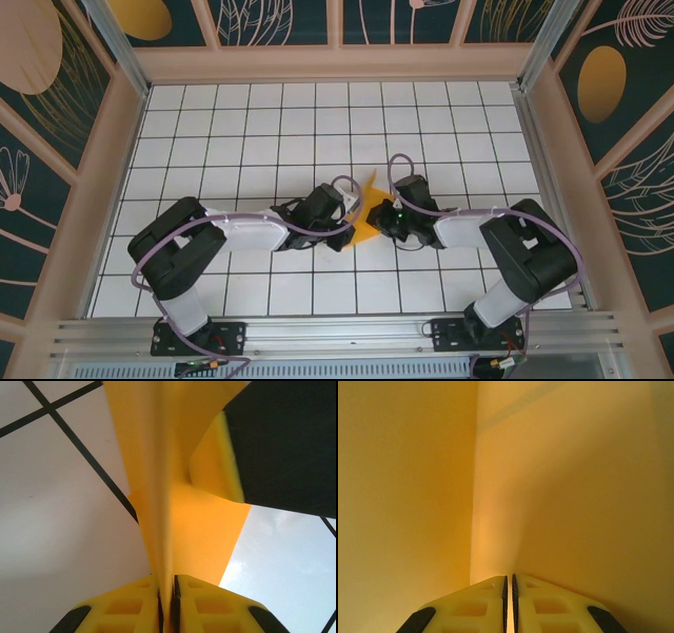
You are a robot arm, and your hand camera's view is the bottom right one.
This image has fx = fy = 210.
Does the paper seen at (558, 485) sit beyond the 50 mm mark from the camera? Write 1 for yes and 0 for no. 1
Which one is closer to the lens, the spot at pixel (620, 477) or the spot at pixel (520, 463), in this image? The spot at pixel (620, 477)
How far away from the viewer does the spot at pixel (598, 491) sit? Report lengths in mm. 64 mm
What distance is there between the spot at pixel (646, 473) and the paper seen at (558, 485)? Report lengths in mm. 27 mm
